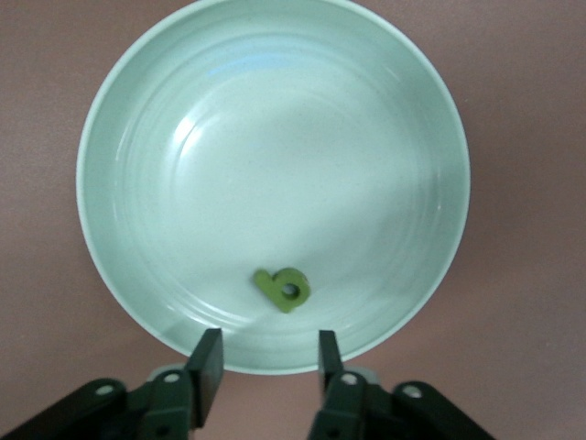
1. quick q: the spot at pixel (285, 300) under 400 millimeters from the cam?
yes
2. So which is further, the spot at pixel (488, 366) or the spot at pixel (306, 16)? Answer in a sentence.
The spot at pixel (488, 366) is the farther one.
3. How far off is the spot at pixel (84, 231) from whoever took this picture? Tell me briefly.
171 millimeters.
